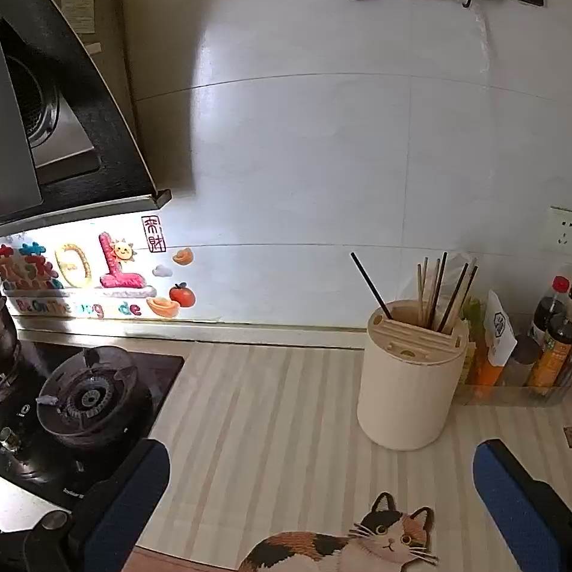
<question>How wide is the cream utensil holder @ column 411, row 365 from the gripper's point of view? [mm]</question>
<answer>136 millimeters</answer>
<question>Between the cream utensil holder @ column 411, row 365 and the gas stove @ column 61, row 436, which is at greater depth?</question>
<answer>The gas stove, by depth.</answer>
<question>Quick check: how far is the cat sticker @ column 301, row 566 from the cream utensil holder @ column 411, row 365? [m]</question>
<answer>About 0.309 meters.</answer>
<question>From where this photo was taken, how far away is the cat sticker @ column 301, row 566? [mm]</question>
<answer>Maybe 427 millimeters.</answer>
